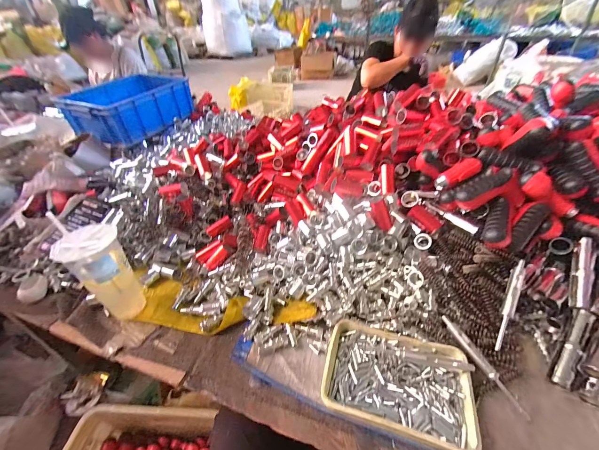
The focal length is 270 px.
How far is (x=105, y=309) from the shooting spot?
0.51 metres

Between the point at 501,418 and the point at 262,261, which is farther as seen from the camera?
the point at 262,261

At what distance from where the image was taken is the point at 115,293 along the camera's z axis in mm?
485

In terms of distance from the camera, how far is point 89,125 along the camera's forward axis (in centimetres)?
92.7

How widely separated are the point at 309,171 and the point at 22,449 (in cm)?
114.1

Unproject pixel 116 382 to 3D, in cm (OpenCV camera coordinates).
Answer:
(-61.9, 53.5, 90.3)

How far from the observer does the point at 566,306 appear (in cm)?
44.8

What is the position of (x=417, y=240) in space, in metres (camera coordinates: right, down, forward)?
(0.234, 0.030, 0.528)

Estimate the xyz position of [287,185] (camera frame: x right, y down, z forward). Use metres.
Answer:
(-0.031, -0.100, 0.670)

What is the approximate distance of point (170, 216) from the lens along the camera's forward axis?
2.088 feet

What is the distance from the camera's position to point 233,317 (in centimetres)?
49.9

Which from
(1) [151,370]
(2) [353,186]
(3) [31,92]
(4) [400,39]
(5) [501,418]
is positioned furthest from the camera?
(3) [31,92]

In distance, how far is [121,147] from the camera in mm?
935

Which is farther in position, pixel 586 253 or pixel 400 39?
pixel 400 39

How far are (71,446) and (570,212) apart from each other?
1136 millimetres

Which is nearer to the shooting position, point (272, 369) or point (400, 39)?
point (272, 369)

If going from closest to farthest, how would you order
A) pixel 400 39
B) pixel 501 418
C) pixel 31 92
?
pixel 501 418
pixel 400 39
pixel 31 92

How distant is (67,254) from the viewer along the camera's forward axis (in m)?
0.40

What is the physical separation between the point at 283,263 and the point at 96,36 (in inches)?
71.49

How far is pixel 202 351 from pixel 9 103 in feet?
6.12

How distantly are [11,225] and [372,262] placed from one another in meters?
0.81

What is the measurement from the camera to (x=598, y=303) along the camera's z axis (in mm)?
426

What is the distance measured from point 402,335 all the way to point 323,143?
46.2cm
